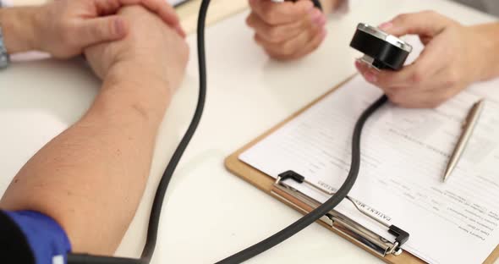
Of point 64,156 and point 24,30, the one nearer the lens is point 64,156.
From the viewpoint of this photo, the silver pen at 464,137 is 69.8 centimetres away.
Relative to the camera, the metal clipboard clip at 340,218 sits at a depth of 61.8 centimetres.
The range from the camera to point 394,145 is 69.8 centimetres.
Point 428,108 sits 74.9 centimetres from the camera.
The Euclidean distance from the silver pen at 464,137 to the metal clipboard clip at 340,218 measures 16.2 centimetres.
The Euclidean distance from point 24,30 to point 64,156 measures 23.2 centimetres.
